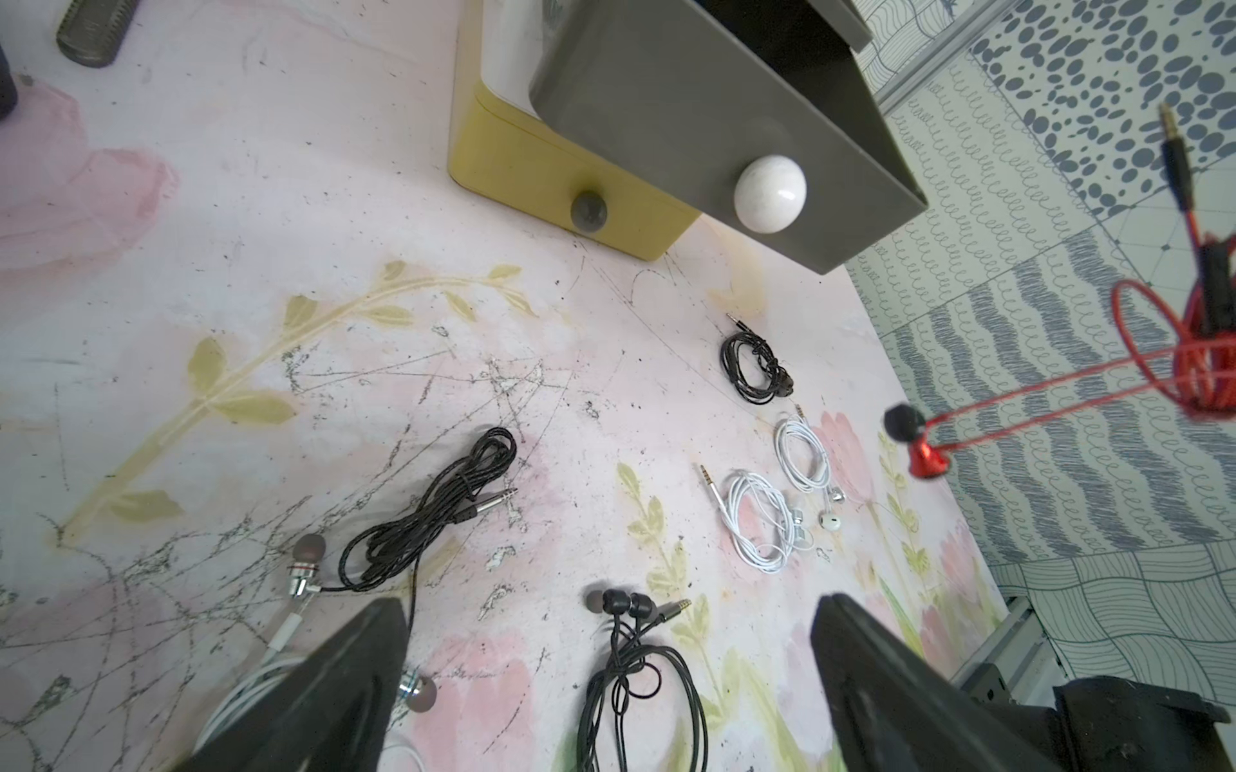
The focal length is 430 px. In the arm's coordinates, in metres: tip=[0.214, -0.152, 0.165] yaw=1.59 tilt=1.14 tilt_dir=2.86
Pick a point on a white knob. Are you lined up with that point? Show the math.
White knob: pixel (770, 191)
Spot straight below the gripper: (438, 652)
Error right in the picture ~ 0.057 m
Error up in the picture ~ 0.145 m
Picture right, in the arm's axes = (cos(yaw), sin(yaw)) = (cos(1.59), sin(1.59)) = (-0.019, 1.000)
Picture up, in the arm's axes = (-sin(yaw), cos(yaw)) = (-1.000, -0.019)
Move = error right * picture right + error up * picture up = 0.057 * (-0.019, 1.000) + 0.145 * (-1.000, -0.019) = (-0.146, 0.054) m
New position = tip + move = (0.214, -0.152) + (-0.146, 0.054) = (0.068, -0.098) m
Length of the move = sqrt((-0.146)**2 + 0.054**2) = 0.156 m
Lined up (within 0.02 m)? 0.156 >= 0.02, so no
